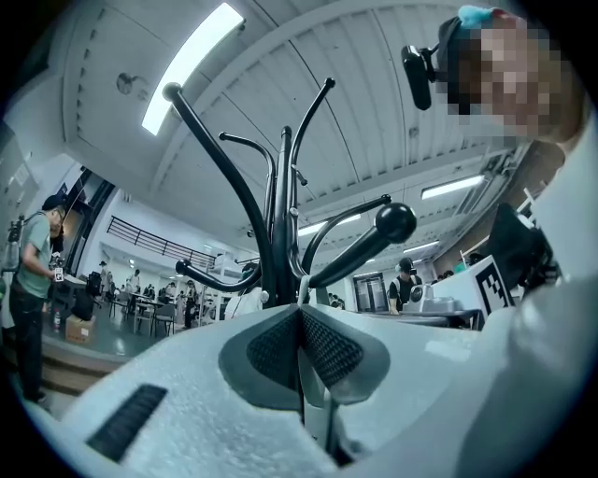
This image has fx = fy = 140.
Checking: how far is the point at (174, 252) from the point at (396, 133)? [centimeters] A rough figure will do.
792 cm
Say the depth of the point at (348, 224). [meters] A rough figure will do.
3.03 m
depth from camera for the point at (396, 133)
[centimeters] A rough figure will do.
120 cm
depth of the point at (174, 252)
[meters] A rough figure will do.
5.03 m
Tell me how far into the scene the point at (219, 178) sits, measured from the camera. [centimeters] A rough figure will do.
176 cm
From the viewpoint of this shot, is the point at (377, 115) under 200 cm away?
yes
